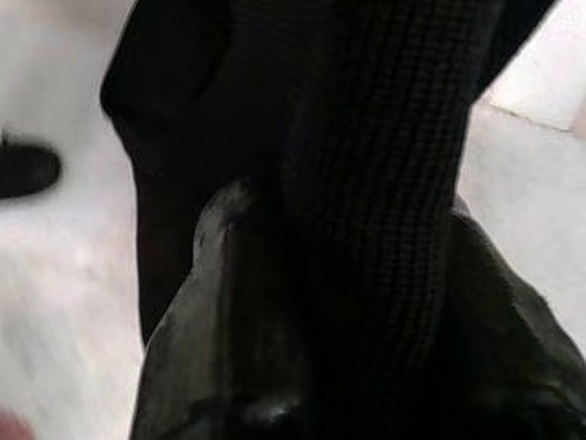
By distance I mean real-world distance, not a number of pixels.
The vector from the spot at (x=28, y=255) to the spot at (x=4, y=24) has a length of 24.8 centimeters.
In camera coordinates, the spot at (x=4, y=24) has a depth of 63.3 centimeters.
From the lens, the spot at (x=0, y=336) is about 69.5 centimeters away.
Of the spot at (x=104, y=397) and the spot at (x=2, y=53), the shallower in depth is the spot at (x=2, y=53).
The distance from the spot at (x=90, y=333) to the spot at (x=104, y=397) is 7.9 centimeters.
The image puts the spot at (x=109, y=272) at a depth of 71.0 centimeters.
